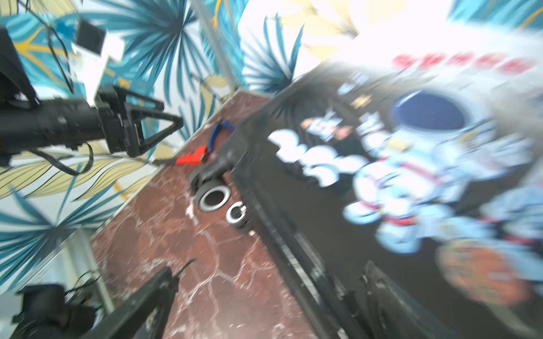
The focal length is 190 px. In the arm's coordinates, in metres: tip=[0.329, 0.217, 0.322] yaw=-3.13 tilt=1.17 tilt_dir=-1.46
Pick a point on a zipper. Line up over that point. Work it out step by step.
Zipper: pixel (301, 272)
Where the gripper would land: (290, 300)
Error right in the picture: about 0.011 m
Error up in the picture: about 0.019 m
Picture right, in the arm's axes = (cos(yaw), sin(yaw)) = (cos(-3.13), sin(-3.13)) = (-1.000, -0.012)
Picture up, in the arm's axes = (-sin(yaw), cos(yaw)) = (0.012, -1.000)
Move = error right * picture right + error up * picture up = 0.011 * (-1.000, -0.012) + 0.019 * (0.012, -1.000) = (-0.011, -0.019) m
Target = tip + move = (0.329, 0.217) + (-0.011, -0.019) = (0.318, 0.198) m
Distance to move = sqrt((-0.011)^2 + (-0.019)^2) = 0.022 m
Lined up before the move (within 0.02 m)? 0.022 >= 0.02, so no
